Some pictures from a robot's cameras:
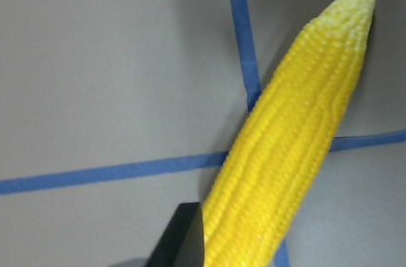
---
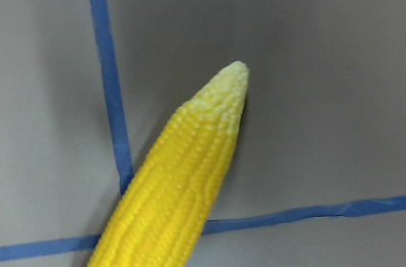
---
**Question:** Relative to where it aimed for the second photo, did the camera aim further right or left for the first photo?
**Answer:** Left

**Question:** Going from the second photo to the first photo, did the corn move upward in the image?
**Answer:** Yes

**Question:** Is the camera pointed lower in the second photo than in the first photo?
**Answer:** No

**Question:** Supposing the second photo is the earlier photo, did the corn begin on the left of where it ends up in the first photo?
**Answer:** Yes

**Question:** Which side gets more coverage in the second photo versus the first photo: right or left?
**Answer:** Right

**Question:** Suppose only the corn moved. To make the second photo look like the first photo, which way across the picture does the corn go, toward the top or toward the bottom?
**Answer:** Toward the top

